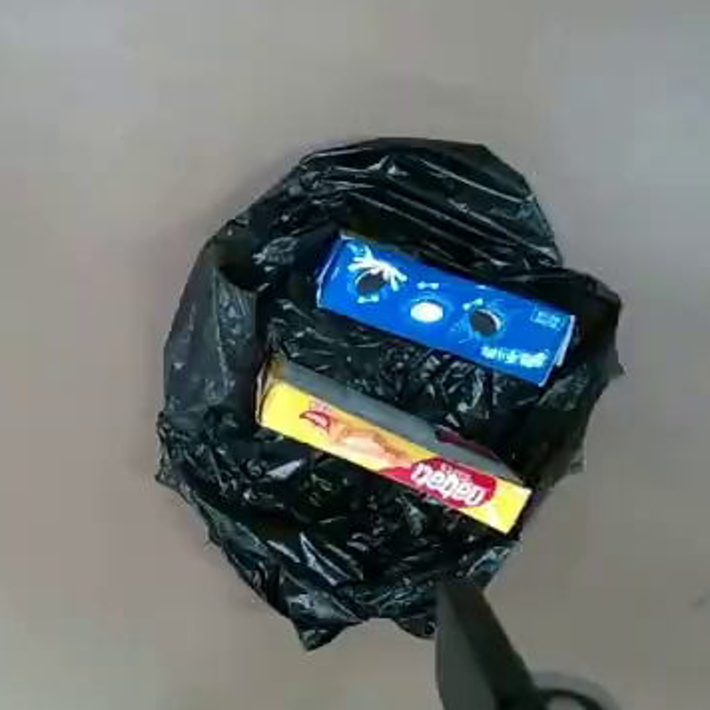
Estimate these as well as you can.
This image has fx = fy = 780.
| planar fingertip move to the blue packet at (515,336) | Right: 18.4 centimeters / up: 0.6 centimeters. |
